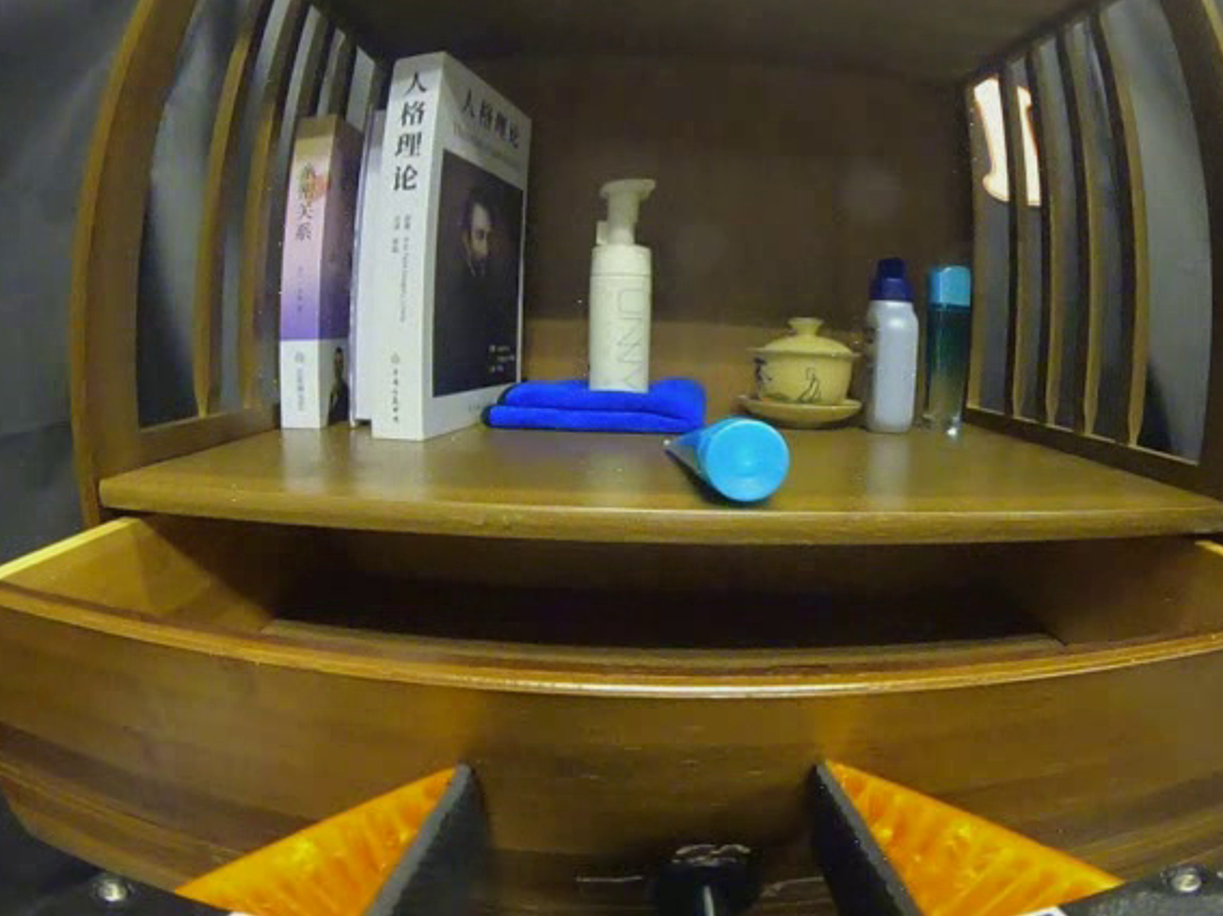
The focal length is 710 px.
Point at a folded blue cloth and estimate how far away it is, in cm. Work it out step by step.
Pixel: (590, 407)
Endpoints: (491, 406), (705, 406)
Size in pixels = 705 - 491 = 214 px
True size ≈ 13.7 cm
Distance = focal length * true size / size in pixels = 710 * 13.7 / 214 = 45.5 cm
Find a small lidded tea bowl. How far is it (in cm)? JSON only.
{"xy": [804, 370], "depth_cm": 46.9}
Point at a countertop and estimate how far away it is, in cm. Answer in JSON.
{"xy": [541, 491], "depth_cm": 27.5}
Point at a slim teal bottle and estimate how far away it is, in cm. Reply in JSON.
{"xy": [951, 340], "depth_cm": 48.9}
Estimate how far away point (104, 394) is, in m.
0.250
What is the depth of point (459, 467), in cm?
32.1
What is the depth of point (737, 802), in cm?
14.0
